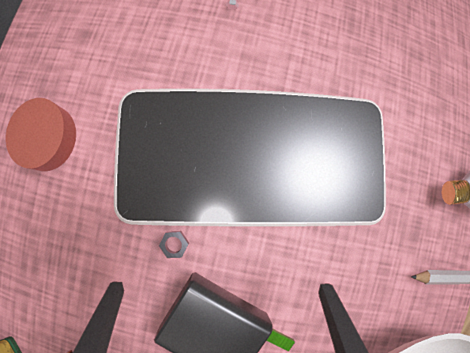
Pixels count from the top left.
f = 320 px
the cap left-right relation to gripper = Left
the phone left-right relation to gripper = Right
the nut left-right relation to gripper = Left
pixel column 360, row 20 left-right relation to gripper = Right
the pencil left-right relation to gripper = Right
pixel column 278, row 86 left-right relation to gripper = Right
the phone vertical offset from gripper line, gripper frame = Up 2.8 cm
